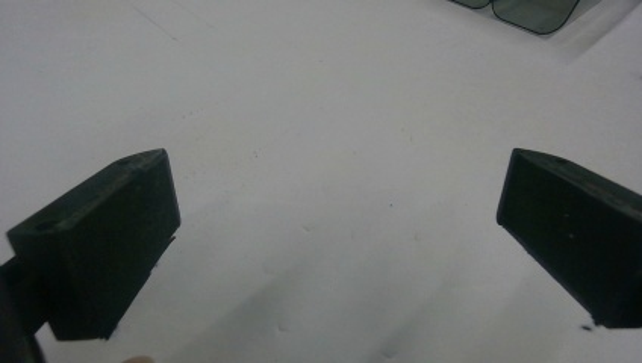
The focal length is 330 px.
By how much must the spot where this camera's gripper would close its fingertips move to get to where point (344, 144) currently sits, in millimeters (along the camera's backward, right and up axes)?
(-65, 7, 15)

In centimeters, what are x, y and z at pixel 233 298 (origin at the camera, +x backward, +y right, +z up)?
(-11.8, -3.1, -4.2)

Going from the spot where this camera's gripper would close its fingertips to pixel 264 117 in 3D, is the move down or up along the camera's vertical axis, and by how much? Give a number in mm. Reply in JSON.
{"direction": "up", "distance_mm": 31}

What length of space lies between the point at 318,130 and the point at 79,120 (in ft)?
0.419

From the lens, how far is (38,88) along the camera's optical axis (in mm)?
188

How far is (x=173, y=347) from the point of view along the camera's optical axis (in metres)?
0.107

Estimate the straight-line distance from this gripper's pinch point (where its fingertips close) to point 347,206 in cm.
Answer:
4.3

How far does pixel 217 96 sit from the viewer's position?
193 millimetres

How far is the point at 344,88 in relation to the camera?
0.205m

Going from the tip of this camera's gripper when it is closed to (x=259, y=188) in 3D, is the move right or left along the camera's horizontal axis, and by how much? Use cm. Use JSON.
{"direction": "left", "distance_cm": 3.3}

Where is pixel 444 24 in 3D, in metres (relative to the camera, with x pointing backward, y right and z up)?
(-0.270, 0.102, 0.130)

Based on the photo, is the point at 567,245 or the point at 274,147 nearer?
the point at 567,245

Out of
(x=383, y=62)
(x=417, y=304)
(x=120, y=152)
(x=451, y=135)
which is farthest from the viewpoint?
(x=383, y=62)

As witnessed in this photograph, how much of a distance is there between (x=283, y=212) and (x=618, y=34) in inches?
13.00

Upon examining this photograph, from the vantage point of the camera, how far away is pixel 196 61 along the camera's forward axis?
216mm

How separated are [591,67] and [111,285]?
313mm

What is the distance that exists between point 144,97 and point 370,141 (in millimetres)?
131

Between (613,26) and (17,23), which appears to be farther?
(613,26)

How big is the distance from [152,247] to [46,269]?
22mm

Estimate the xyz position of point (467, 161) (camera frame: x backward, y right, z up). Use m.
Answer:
(-0.169, 0.075, 0.011)

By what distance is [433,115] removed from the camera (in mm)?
191

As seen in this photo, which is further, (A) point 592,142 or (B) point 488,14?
(B) point 488,14

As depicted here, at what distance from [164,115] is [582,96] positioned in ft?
0.853

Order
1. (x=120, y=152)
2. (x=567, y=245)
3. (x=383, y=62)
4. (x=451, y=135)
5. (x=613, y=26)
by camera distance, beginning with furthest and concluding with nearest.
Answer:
1. (x=613, y=26)
2. (x=383, y=62)
3. (x=451, y=135)
4. (x=120, y=152)
5. (x=567, y=245)

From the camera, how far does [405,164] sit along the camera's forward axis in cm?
16.6

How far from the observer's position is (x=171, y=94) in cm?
19.2

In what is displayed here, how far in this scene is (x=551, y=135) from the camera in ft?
0.610
